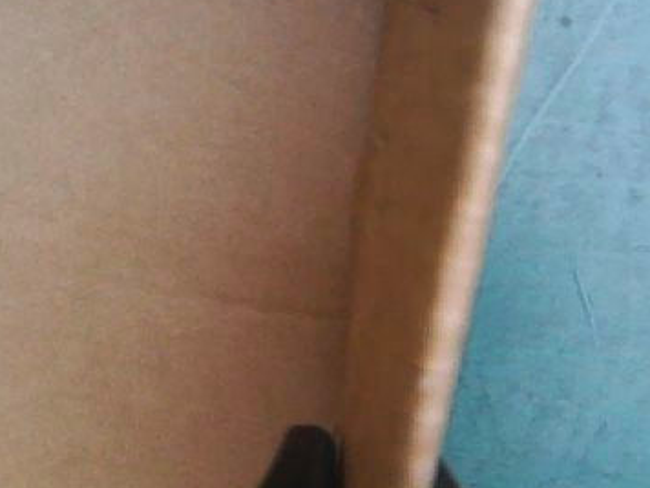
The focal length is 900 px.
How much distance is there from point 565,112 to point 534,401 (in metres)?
0.061

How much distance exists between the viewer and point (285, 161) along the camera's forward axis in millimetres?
183

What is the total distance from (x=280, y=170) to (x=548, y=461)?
8.5 centimetres

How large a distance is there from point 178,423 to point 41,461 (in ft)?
0.097

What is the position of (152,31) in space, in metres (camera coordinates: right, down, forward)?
(-0.034, -0.042, 0.181)

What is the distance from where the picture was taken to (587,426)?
0.632 feet

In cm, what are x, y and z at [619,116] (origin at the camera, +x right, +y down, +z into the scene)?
(6.0, -2.6, 18.3)

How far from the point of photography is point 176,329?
0.187m

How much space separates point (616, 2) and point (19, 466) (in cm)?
15.4

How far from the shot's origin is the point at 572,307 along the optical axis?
0.189m

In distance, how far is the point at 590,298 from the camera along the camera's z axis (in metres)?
0.188

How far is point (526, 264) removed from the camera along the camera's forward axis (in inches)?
7.38

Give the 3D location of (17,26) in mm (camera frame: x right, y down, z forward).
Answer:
(-61, -43, 181)

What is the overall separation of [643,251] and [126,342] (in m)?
0.109

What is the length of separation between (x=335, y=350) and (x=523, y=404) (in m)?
0.043

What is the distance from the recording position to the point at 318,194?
0.602 ft

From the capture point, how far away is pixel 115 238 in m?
0.185

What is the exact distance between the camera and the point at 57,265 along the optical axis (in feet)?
0.609
